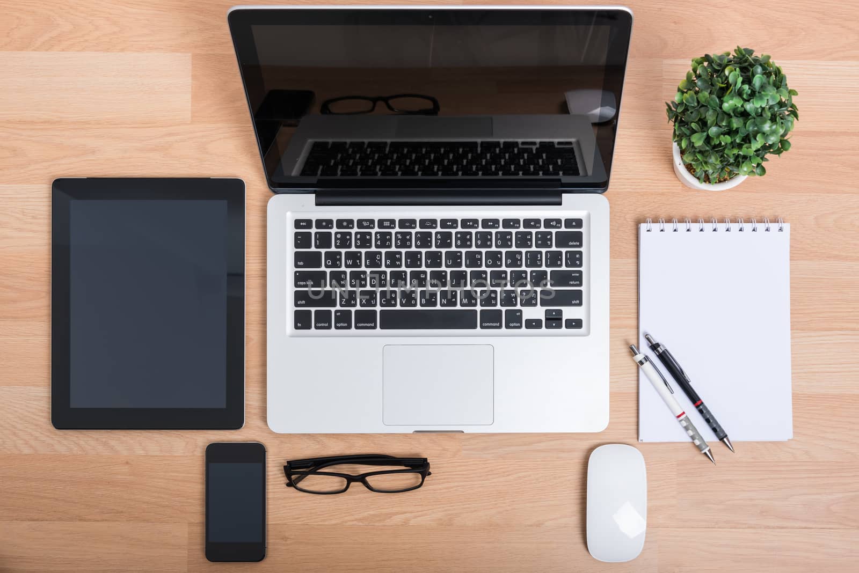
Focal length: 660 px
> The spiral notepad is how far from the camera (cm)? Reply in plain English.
Somewhere near 63.0 cm.
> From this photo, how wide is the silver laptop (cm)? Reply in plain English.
Roughly 31.7 cm.
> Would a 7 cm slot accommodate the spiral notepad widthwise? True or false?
False
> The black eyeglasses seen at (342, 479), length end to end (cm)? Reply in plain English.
It's 13.8 cm long.
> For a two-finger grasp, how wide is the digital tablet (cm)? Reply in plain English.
Just about 18.5 cm.
